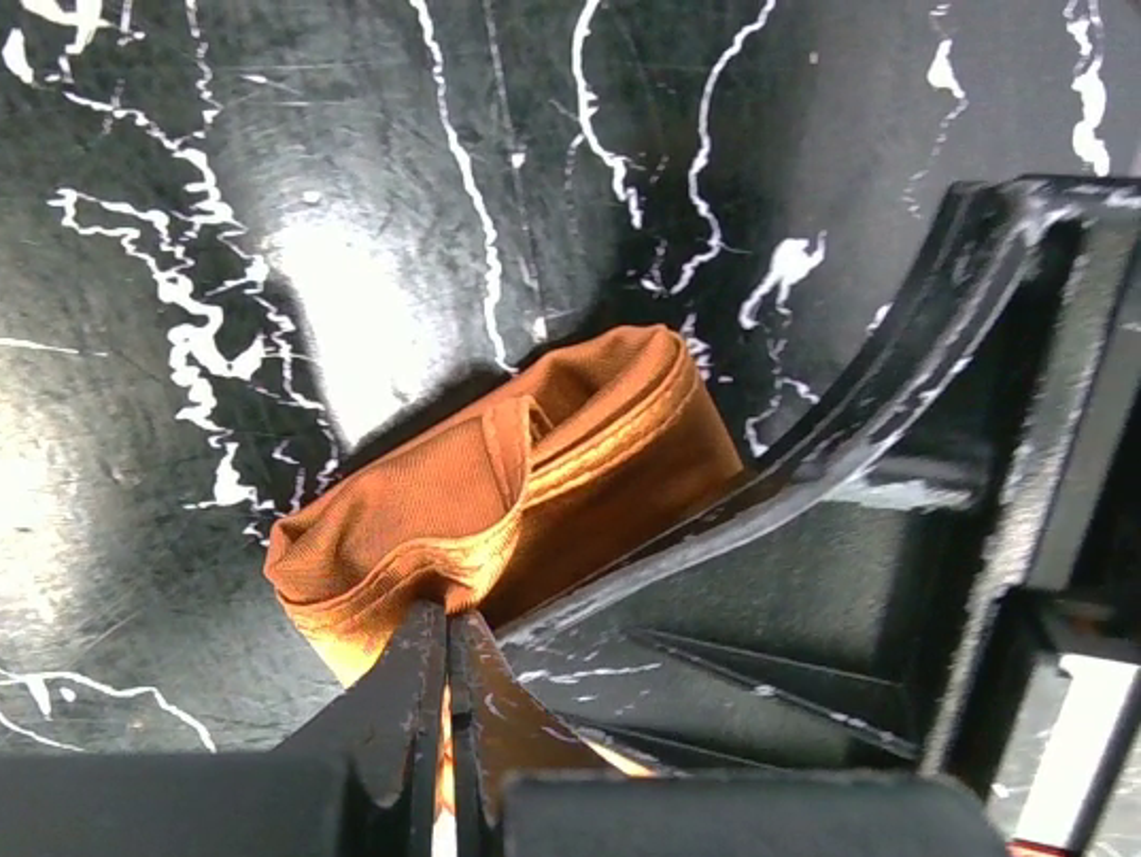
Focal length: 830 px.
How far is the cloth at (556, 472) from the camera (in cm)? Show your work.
Physical size ≈ 8.2 cm
Endpoints: (303, 630), (700, 383)
Size in the image = √((700 − 303)² + (630 − 383)²) = 468 px
Distance = focal length × physical size / size in the image = 830 × 8.2 / 468 = 14.5 cm
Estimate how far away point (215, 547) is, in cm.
15.2
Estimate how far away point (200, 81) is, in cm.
12.5
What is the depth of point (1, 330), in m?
0.129
